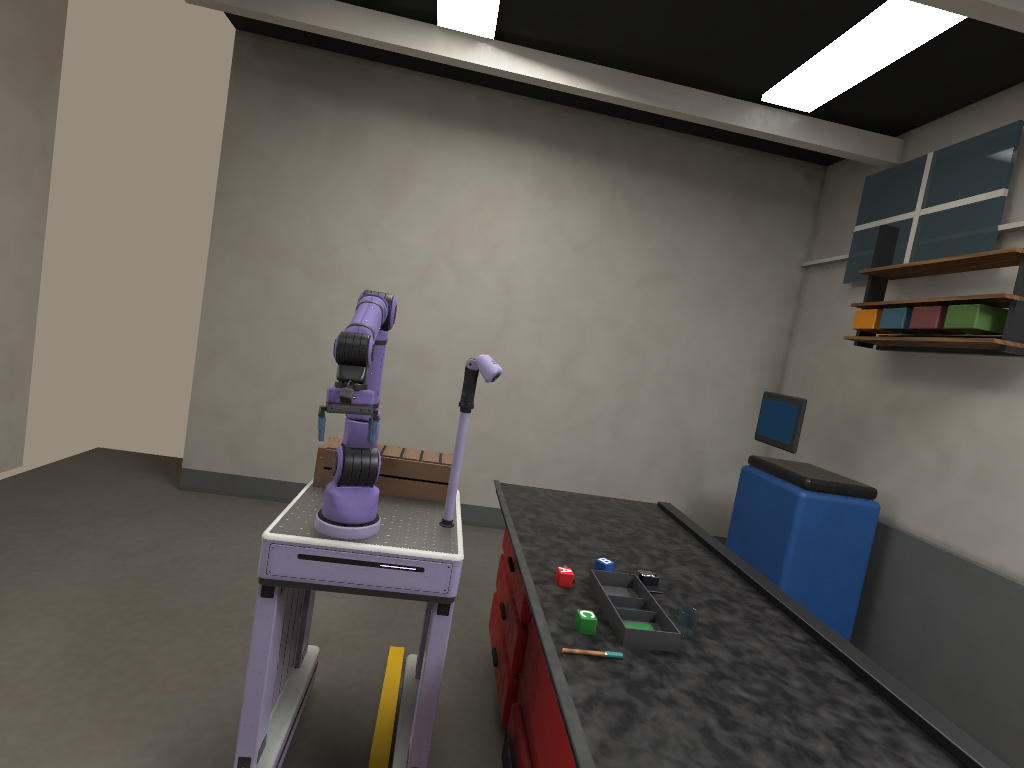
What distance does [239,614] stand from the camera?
8.940ft

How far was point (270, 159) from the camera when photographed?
13.391ft

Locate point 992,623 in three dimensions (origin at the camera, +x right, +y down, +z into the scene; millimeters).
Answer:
(2413, 1203, 2695)

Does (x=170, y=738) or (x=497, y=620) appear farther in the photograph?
(x=497, y=620)

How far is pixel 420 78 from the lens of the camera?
4150mm

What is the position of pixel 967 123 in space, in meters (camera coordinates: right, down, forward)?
(2.836, -1.622, 3.341)

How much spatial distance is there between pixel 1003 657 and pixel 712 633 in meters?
2.24

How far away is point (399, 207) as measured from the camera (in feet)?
13.86

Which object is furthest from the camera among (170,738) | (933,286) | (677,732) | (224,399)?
(224,399)

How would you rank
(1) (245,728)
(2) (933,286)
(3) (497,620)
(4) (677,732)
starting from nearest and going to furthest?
1. (4) (677,732)
2. (1) (245,728)
3. (3) (497,620)
4. (2) (933,286)

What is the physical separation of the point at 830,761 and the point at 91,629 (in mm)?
2892

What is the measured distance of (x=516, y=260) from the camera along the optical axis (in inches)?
172.16

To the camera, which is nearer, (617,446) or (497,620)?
(497,620)

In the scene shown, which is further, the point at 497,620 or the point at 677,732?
the point at 497,620

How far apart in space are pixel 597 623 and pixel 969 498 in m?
2.74

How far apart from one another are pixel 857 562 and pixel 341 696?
3.05m

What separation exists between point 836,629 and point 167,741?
3.56 m

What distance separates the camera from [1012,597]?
2624 mm

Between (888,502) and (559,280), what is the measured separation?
109.44 inches

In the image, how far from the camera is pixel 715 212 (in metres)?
4.53

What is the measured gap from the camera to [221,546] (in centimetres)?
341.9

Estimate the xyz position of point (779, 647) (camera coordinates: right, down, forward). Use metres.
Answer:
(0.747, 0.736, 1.499)

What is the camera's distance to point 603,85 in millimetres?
3534
